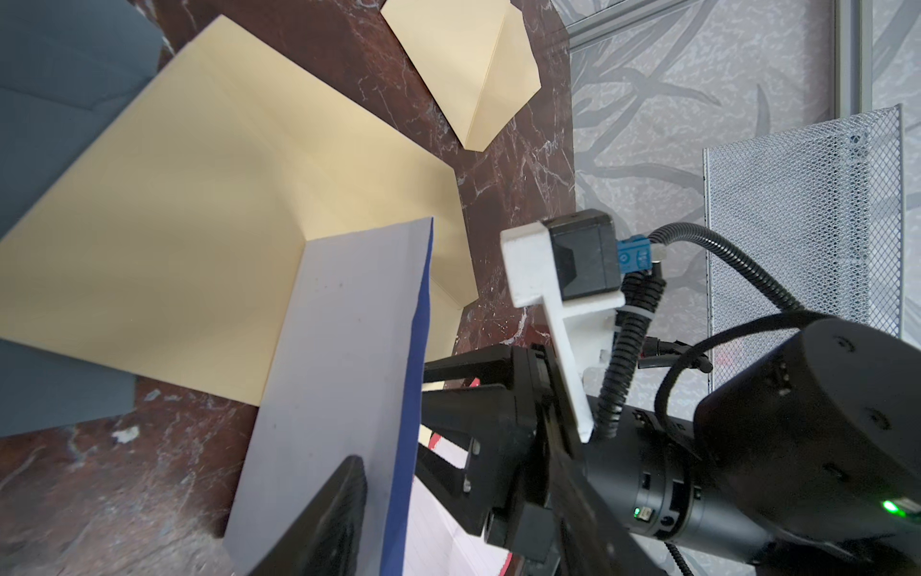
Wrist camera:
1. How far off is the paper near (465, 42) from the hand's fingertips?
32.2cm
2. What's the hand-relative offset to the yellow envelope near (148, 260)?
left 11.1cm / up 4.4cm / forward 4.4cm
